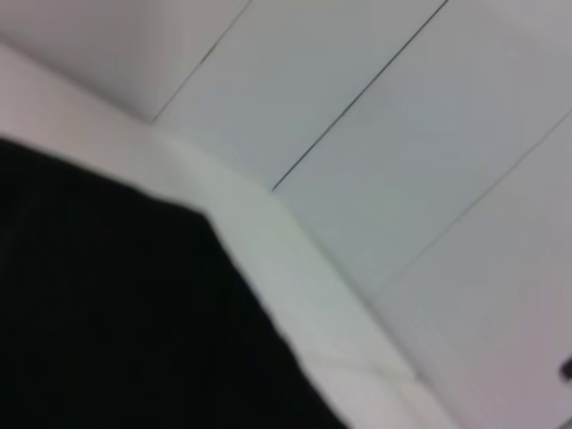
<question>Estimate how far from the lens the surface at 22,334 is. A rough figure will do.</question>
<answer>389 millimetres</answer>
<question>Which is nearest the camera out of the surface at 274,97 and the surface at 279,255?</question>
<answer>the surface at 279,255</answer>
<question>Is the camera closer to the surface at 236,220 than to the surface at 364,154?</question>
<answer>yes</answer>
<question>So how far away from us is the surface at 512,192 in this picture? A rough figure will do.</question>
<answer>1006 millimetres</answer>
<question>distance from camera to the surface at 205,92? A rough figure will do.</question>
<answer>1059 millimetres</answer>
